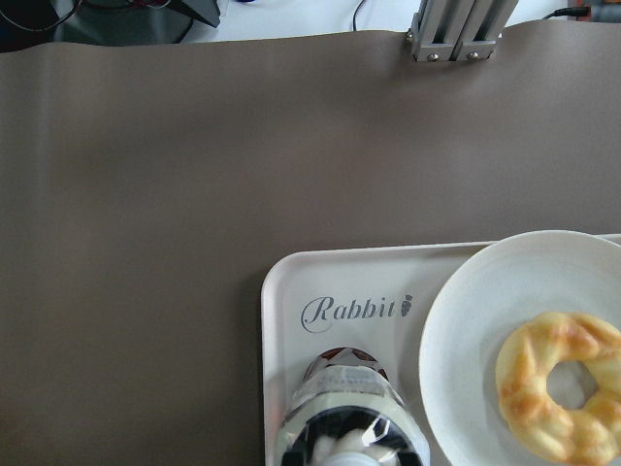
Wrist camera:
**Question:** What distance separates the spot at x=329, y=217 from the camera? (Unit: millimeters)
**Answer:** 367mm.

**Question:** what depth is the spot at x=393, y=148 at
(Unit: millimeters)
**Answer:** 375mm.

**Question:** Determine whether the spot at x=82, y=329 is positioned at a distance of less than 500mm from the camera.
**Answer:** Yes.

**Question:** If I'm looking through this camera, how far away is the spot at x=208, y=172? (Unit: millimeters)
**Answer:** 381mm.

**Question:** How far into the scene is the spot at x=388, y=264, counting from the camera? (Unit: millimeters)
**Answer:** 356mm.

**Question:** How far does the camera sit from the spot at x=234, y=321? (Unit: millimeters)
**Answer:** 357mm.

